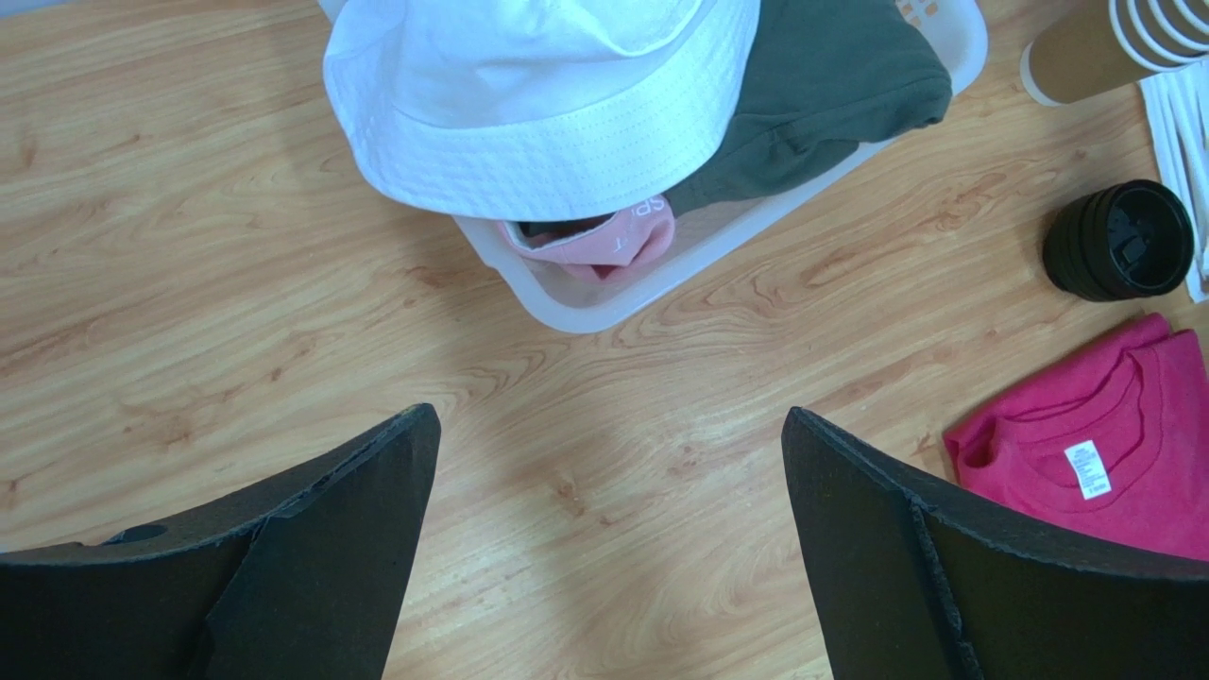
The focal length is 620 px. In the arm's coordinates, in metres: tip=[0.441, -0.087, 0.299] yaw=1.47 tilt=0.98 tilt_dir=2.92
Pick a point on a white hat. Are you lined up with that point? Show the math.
White hat: at (540, 86)
Where the gripper would land if lowered vertically: (542, 411)
Gap right in the image: about -0.013 m
Gap up in the image: about 0.141 m
Image right, in the arm's axes = (cos(yaw), sin(yaw)) = (cos(1.47), sin(1.47)) = (0.101, 0.995)
Image up, in the arm's axes = (-sin(yaw), cos(yaw)) = (-0.995, 0.101)
Move = gap right * image right + gap up * image up = -0.013 * (0.101, 0.995) + 0.141 * (-0.995, 0.101) = (-0.142, 0.001) m
Target = tip + move = (0.441, -0.087) + (-0.142, 0.001) = (0.299, -0.086) m
Distance to move = sqrt((-0.142)^2 + 0.001^2) = 0.142 m
Lined up (within 0.02 m)? 0.142 >= 0.02, so no
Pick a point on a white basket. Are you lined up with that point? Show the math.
White basket: at (610, 300)
Where the gripper would land if lowered vertically: (542, 411)
Gap right in the image: about 0.030 m
Gap up in the image: about 0.061 m
Image right, in the arm's axes = (cos(yaw), sin(yaw)) = (cos(1.47), sin(1.47)) = (0.101, 0.995)
Image up, in the arm's axes = (-sin(yaw), cos(yaw)) = (-0.995, 0.101)
Move = gap right * image right + gap up * image up = 0.030 * (0.101, 0.995) + 0.061 * (-0.995, 0.101) = (-0.058, 0.036) m
Target = tip + move = (0.441, -0.087) + (-0.058, 0.036) = (0.383, -0.051) m
Distance to move = sqrt((-0.058)^2 + 0.036^2) = 0.068 m
Lined up (within 0.02 m)? 0.068 >= 0.02, so no
